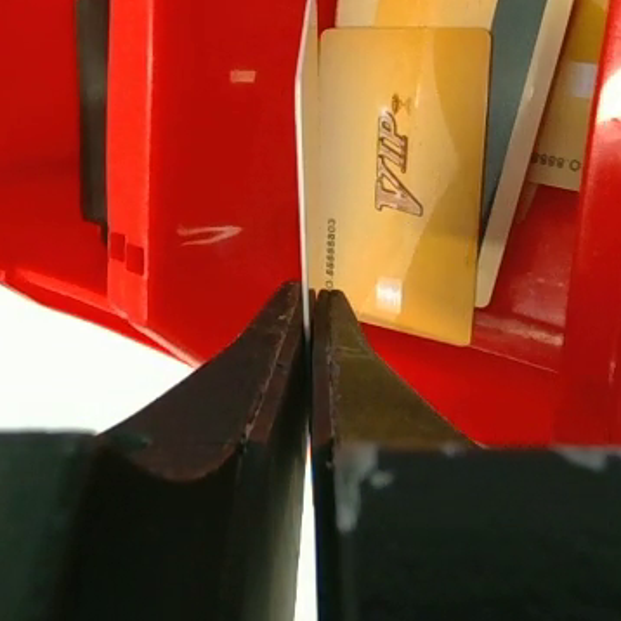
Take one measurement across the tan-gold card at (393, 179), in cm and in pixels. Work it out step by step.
Physical size ≈ 8.4 cm
Edge pixels: (384, 325), (403, 29)
Size in the image = √((403 - 384)² + (325 - 29)²) = 297 px
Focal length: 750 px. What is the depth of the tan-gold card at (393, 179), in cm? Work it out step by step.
Depth = focal length · physical size / size in the image = 750 · 8.4 / 297 = 21.2 cm
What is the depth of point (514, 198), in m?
0.194
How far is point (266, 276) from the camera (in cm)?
22.4
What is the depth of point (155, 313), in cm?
18.9
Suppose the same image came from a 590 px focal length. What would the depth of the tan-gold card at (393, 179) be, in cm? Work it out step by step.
Depth = focal length · physical size / size in the image = 590 · 8.4 / 297 = 16.7 cm
